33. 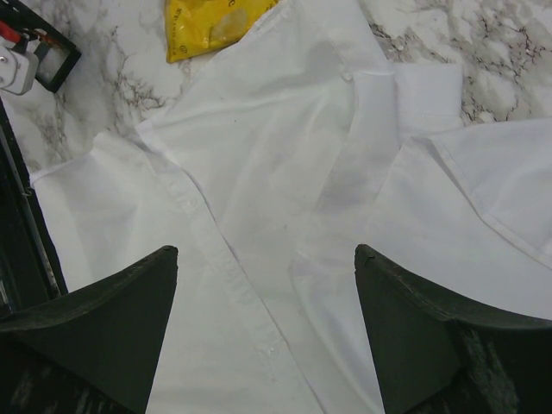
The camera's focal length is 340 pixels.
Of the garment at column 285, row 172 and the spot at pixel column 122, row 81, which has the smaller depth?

the garment at column 285, row 172

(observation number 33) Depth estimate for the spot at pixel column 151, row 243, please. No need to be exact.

~38 centimeters

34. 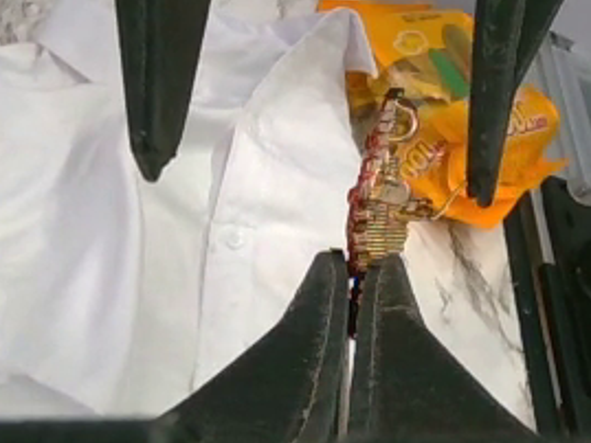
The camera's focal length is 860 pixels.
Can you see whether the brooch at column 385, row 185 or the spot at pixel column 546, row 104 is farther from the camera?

the spot at pixel column 546, row 104

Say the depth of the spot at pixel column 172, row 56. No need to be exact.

~16 centimeters

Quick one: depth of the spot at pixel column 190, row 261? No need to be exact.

~48 centimeters

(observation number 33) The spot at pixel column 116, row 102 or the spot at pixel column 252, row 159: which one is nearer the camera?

the spot at pixel column 252, row 159

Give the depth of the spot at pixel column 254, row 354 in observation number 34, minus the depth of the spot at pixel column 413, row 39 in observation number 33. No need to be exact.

-23 centimeters

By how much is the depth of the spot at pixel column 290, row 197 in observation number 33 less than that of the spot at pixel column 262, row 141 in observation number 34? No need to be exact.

18 centimeters

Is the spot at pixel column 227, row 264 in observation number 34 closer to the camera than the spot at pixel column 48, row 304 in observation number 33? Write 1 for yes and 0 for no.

0

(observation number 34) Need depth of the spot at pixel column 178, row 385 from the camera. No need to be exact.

~45 centimeters

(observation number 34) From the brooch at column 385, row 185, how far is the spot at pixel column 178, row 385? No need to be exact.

~31 centimeters

